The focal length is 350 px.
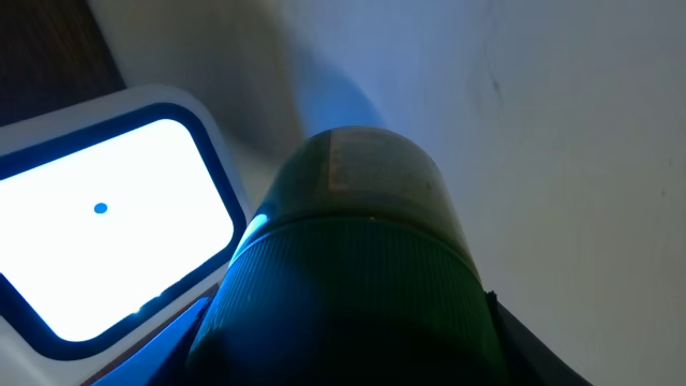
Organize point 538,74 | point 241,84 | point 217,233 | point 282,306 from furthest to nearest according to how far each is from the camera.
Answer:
point 241,84, point 217,233, point 538,74, point 282,306

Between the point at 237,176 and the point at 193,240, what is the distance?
34 millimetres

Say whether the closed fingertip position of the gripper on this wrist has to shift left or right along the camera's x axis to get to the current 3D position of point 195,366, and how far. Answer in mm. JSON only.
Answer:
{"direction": "left", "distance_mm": 27}

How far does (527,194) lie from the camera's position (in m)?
0.149

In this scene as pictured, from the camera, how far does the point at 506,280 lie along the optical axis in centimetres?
17.1

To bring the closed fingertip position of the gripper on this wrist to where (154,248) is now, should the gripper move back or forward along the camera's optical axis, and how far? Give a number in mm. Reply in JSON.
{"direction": "forward", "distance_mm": 41}

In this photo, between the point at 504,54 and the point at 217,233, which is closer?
the point at 504,54

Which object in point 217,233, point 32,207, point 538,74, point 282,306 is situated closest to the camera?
point 282,306

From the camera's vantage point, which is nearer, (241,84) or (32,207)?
(32,207)

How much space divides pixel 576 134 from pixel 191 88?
187 millimetres

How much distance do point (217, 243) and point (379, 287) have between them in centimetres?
11.2

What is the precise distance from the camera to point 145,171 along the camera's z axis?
132 millimetres

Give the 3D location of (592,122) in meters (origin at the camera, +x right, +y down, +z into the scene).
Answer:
(0.093, -0.026, 0.128)

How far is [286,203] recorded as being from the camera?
0.084m

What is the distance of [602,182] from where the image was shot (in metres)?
0.135

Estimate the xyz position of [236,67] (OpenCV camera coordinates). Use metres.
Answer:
(-0.053, -0.064, 0.178)

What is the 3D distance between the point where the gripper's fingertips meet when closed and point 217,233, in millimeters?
82

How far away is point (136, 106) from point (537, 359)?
143 mm

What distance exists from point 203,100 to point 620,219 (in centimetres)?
20.7

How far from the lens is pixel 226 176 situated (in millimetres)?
154

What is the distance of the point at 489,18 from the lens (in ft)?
0.420

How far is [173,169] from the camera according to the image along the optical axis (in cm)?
13.9

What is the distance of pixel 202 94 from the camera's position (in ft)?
0.632

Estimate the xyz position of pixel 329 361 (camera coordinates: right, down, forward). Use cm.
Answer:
(-0.2, 3.0, 6.1)

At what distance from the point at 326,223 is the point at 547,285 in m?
0.141

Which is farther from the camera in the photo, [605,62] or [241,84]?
[241,84]

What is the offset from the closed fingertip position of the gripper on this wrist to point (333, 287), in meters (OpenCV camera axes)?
(-0.001, -0.018, -0.033)
